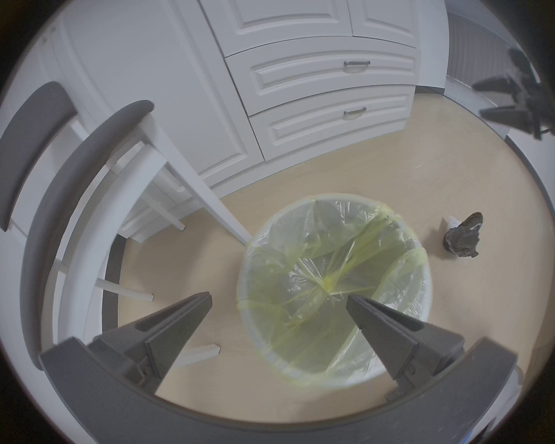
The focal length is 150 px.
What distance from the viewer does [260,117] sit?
0.408 meters

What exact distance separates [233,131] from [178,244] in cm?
49.3

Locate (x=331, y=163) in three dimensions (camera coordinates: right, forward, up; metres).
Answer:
(0.225, 0.571, 0.242)

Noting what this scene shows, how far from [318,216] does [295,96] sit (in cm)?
41.7

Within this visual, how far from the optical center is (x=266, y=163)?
0.563 m

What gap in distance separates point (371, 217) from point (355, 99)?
538 mm

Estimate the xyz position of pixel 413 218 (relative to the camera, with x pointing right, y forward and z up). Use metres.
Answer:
(0.431, 0.371, 0.014)

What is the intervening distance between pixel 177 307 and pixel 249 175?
574mm

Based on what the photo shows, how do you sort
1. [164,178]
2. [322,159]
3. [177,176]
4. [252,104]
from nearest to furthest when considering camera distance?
[177,176]
[252,104]
[164,178]
[322,159]

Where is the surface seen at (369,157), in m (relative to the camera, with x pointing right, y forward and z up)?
(0.390, 0.541, 0.275)

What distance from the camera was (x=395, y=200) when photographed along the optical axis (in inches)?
16.51

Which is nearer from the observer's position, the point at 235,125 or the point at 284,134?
the point at 235,125

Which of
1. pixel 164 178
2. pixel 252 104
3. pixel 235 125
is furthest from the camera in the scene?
pixel 164 178

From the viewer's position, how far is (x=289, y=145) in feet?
1.711

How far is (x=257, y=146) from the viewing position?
48.9 centimetres

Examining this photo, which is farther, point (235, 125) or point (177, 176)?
point (235, 125)

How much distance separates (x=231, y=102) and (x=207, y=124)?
95mm

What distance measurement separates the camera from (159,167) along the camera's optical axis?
0.166 meters

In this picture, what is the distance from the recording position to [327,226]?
21.2 centimetres

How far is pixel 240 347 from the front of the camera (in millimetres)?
322

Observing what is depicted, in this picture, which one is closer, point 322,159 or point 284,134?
point 284,134

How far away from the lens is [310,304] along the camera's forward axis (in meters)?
0.254

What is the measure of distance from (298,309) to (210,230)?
440 mm
